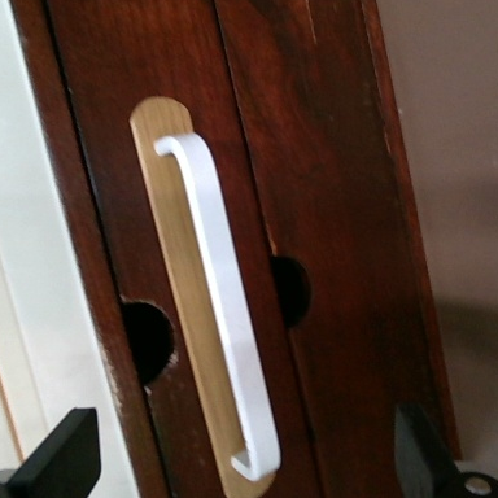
how much do we shift the wrist sideways to center the fingers on the white bar handle at pixel [219, 313] left 1.4 cm
After a 10 cm push forward along its pointing axis, is the end effector still shy of the white bar handle at pixel [219, 313]? (yes/no) no
